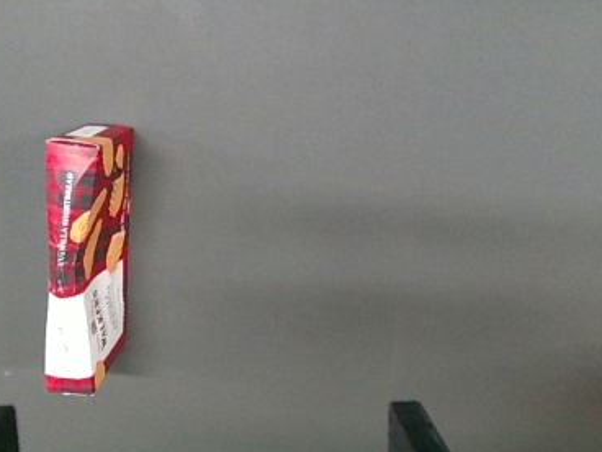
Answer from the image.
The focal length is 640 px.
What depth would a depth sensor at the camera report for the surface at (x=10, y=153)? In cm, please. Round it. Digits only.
52
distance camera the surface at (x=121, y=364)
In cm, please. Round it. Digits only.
59
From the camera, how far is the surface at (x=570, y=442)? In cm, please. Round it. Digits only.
65
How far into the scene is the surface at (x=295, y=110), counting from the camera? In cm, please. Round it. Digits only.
53
